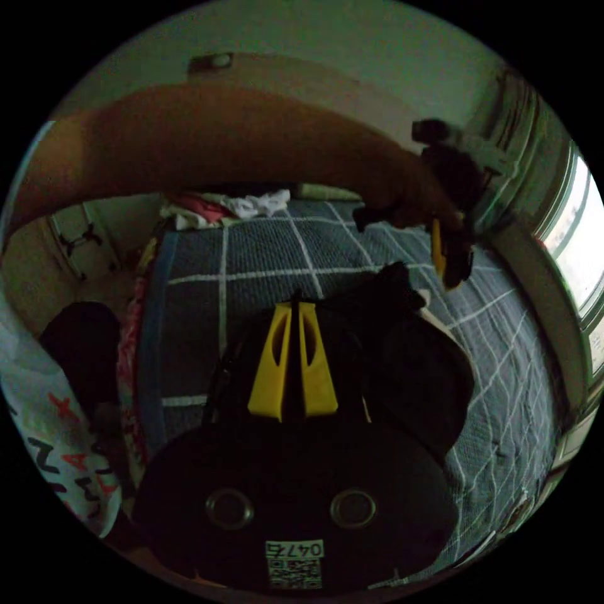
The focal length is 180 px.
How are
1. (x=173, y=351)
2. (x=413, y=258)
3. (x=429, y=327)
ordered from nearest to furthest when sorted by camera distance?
1. (x=173, y=351)
2. (x=429, y=327)
3. (x=413, y=258)

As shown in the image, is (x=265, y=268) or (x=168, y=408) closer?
(x=168, y=408)

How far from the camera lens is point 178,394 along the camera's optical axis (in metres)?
0.20

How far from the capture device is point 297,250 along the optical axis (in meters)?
0.43

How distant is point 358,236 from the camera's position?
1.756 feet

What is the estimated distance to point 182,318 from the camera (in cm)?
26.8

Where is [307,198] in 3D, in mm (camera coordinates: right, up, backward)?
(11, 416, -611)

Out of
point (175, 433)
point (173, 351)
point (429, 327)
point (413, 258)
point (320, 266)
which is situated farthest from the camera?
point (413, 258)

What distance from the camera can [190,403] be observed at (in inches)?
7.99

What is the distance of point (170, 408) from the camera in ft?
0.62

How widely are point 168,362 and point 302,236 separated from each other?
1.392ft

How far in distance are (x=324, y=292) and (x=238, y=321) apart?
18.5 centimetres

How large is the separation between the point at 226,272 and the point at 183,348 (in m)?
0.17

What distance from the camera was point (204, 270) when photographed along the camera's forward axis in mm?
332

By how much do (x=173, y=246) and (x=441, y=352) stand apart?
64.8cm

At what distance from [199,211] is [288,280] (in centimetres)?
31.4

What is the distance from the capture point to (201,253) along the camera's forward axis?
355 millimetres

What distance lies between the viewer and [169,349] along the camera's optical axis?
0.23m

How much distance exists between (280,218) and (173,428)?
0.56 meters

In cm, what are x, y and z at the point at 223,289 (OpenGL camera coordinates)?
(-15.5, 3.3, -31.9)

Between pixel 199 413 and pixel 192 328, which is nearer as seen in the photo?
pixel 199 413

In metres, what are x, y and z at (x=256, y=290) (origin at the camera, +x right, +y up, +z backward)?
(-0.093, 0.031, -0.335)
